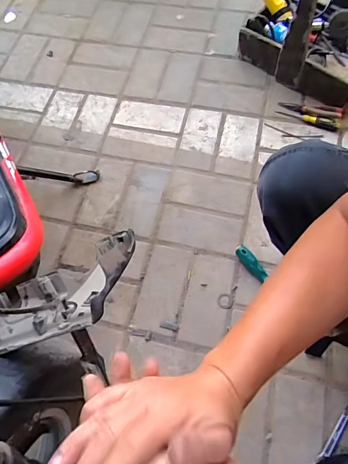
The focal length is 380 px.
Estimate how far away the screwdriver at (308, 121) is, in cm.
99.5
